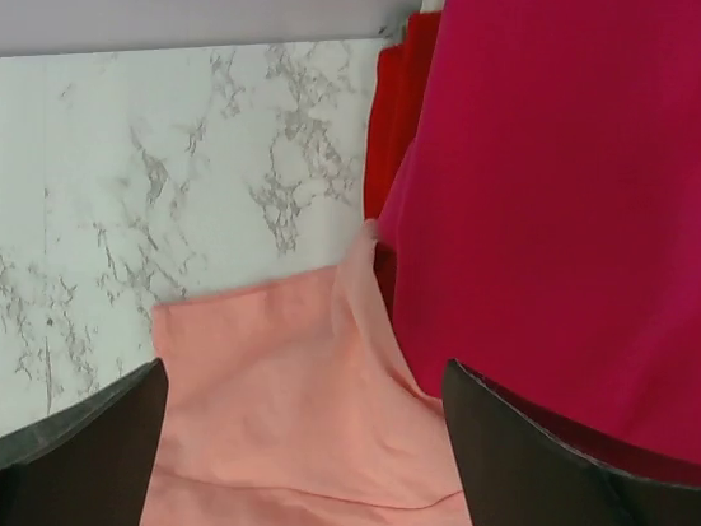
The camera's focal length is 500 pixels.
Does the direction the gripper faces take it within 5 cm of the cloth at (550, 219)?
no
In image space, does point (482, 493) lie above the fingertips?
no
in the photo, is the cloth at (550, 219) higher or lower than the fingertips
higher
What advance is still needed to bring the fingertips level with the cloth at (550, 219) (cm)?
6.9
